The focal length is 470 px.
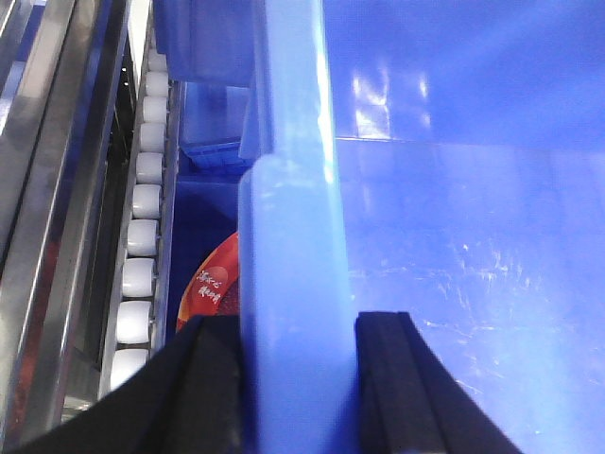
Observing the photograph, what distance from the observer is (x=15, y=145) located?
37.2 cm

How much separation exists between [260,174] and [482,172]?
269 mm

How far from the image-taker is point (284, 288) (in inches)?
3.45

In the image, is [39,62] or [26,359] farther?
[39,62]

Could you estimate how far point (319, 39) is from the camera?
0.386ft

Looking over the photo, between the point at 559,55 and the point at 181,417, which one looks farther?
the point at 559,55

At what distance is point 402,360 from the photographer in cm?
8.4

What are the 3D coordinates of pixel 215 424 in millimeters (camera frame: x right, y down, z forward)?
(-11, 33, 71)

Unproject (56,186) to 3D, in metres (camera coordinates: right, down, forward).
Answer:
(-0.183, -0.015, 0.369)

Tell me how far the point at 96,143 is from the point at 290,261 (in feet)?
1.310

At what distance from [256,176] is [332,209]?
1.7cm

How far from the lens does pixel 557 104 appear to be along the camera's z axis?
29.2 centimetres

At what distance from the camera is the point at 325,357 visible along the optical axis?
3.36 inches

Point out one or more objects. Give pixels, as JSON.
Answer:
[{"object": "red packet", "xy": [213, 284]}]

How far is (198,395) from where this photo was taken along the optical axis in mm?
77

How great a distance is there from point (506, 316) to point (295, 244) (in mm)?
247

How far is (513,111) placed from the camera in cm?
29.9
